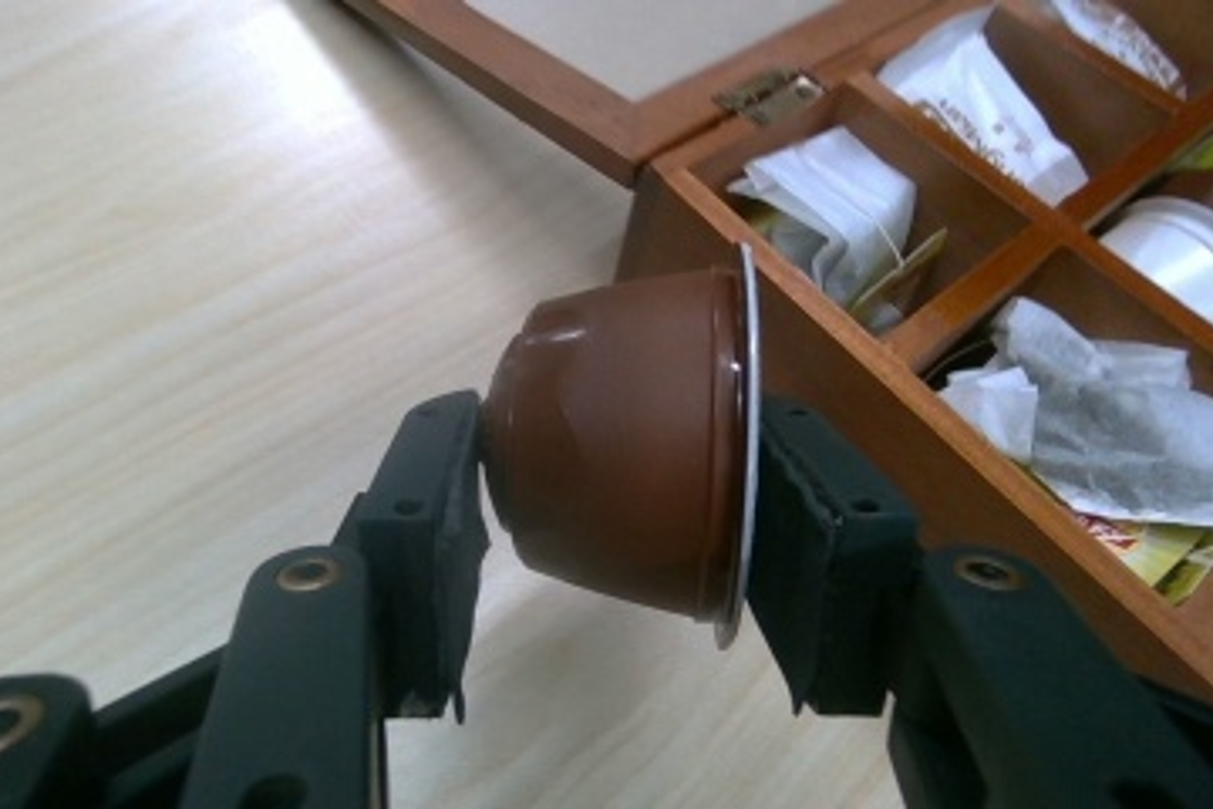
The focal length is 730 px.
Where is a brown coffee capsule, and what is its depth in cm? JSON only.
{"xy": [625, 456], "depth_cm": 8.7}
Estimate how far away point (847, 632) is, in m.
0.075
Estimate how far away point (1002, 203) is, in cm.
16.3
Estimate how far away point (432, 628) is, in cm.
7.4
